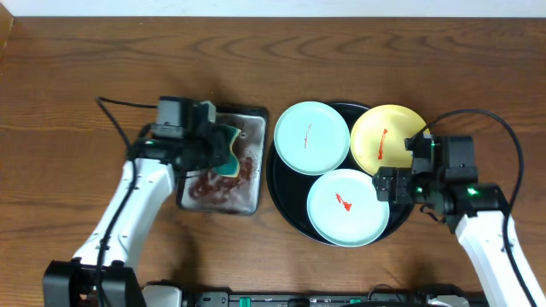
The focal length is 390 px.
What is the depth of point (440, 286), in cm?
71.0
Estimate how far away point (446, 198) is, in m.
0.561
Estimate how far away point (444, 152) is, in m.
0.620
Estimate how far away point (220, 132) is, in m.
0.732
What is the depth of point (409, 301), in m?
0.729
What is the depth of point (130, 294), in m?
0.422
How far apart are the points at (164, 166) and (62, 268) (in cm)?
18.4
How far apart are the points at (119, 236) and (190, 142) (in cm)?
25.7
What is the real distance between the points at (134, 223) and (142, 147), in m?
0.143
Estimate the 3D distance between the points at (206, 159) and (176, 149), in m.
0.146
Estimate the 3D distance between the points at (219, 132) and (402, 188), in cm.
35.4
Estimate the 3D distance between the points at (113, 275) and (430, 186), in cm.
50.4
